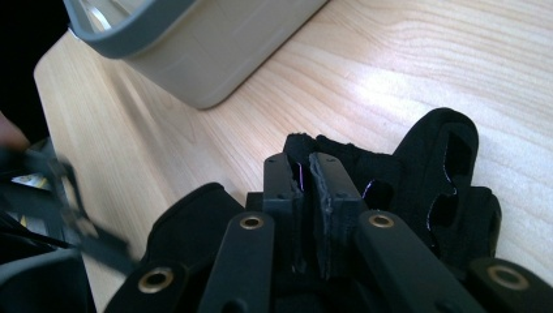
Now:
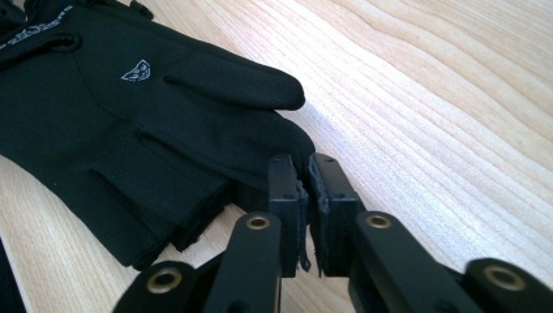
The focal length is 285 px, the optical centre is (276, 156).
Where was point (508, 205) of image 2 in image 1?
out of view
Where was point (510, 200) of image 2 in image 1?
out of view
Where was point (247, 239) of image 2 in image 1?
on the gripper
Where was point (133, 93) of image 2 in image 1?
out of view
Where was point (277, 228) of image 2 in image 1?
on the gripper
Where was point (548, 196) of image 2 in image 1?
out of view
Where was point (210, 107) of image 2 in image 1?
out of view
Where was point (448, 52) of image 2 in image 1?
out of view
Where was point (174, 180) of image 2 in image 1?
out of view
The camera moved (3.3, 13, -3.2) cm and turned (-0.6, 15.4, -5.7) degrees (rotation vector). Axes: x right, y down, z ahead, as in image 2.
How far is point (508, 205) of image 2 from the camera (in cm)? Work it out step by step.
Same point in image 1: out of view, so can't triangulate
Depth by eye ≈ 12.3 cm
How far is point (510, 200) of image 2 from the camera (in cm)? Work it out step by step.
Same point in image 1: out of view, so can't triangulate
Depth by eye ≈ 12.3 cm
